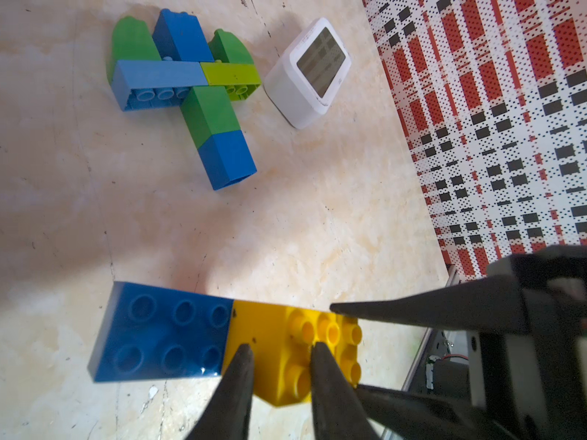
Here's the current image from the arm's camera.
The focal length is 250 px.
The camera sees the white display located at [309, 72] at a depth of 28 centimetres.
From the viewpoint of this photo, pixel [318, 70] is 30 centimetres away.
The camera sees pixel [264, 354] at a depth of 9 centimetres.
Pixel [543, 207] has a depth from the camera of 51 centimetres.
Pixel [87, 344] sits 15 centimetres from the camera.
